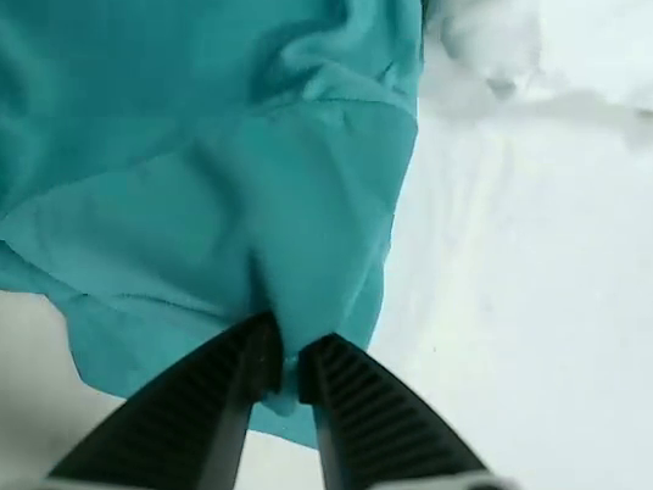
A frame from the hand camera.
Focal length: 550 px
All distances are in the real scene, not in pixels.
The Euclidean distance from the spot at (619, 129) to the spot at (617, 234) measures four centimetres.
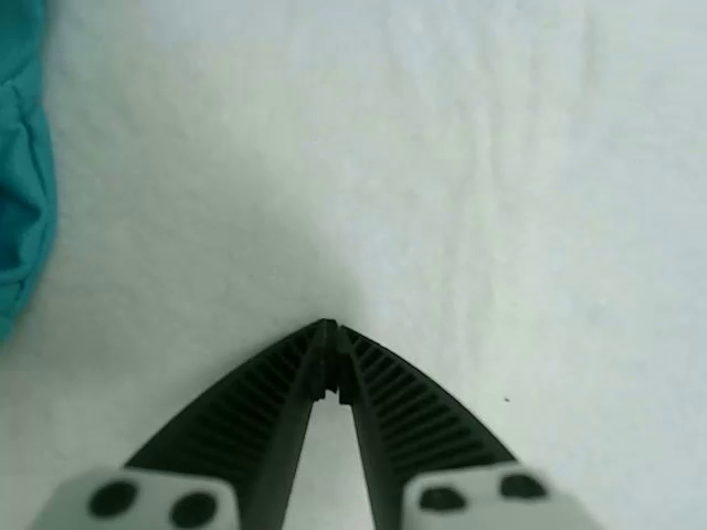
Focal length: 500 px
The Euclidean distance from the spot at (111, 475) to the spot at (245, 162) measures seven centimetres.
